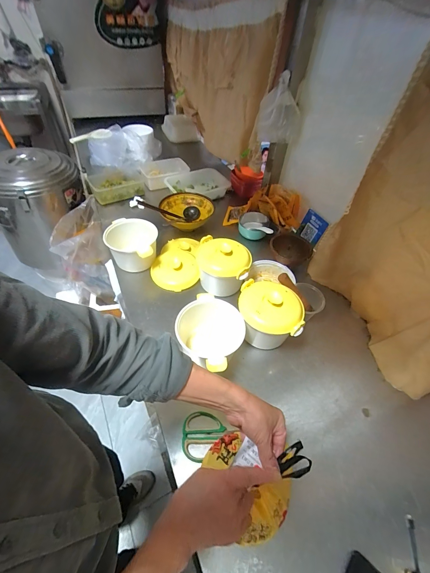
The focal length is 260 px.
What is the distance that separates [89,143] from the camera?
1.606 meters

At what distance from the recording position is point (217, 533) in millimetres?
330

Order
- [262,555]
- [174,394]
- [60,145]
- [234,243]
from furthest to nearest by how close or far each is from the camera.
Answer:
[60,145] → [234,243] → [262,555] → [174,394]

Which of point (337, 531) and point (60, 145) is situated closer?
point (337, 531)

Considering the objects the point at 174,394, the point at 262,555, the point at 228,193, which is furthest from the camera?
the point at 228,193

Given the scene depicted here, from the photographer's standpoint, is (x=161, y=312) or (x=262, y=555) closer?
(x=262, y=555)

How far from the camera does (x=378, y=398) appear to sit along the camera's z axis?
26.77 inches

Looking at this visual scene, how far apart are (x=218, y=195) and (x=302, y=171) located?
16.82 inches

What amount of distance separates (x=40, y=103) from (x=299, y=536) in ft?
9.912

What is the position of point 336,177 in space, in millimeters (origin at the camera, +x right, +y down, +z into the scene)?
(601, -540, 1290)

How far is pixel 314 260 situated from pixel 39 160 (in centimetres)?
146.7

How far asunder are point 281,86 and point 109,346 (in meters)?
1.023

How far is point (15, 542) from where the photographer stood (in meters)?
0.215

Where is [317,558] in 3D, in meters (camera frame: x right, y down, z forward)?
(0.186, 0.495, 0.476)

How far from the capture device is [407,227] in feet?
2.216

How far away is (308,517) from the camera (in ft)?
1.692

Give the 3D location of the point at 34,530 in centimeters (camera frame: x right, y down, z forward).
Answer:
(-16.3, 22.0, 23.6)

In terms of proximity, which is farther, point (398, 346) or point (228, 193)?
point (228, 193)

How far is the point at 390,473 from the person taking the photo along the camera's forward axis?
1.858ft

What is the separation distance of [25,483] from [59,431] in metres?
0.063

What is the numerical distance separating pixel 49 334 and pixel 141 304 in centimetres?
57.8

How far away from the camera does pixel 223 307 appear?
70.5cm

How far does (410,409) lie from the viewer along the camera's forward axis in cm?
67.0
